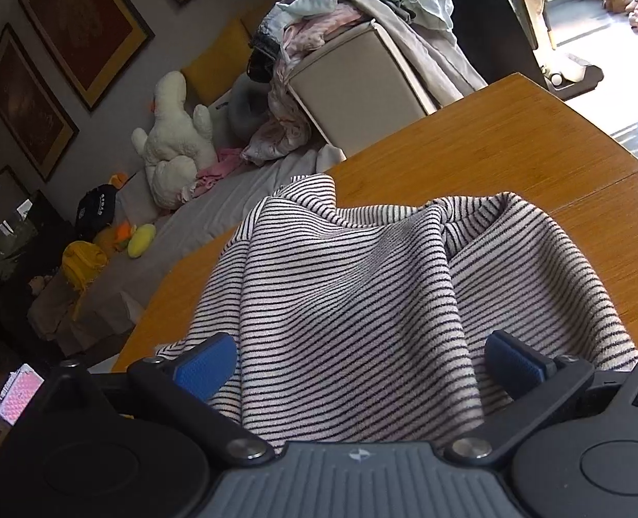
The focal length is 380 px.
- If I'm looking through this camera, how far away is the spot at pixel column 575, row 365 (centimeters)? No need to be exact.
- 8 cm
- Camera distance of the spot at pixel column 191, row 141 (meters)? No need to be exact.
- 1.46 m
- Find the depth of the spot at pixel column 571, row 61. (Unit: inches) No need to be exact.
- 48 in
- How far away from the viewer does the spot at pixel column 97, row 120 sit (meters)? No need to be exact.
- 1.89 m
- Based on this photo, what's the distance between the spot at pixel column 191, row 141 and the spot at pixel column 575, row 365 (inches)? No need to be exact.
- 63 in
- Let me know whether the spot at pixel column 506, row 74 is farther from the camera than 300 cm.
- No
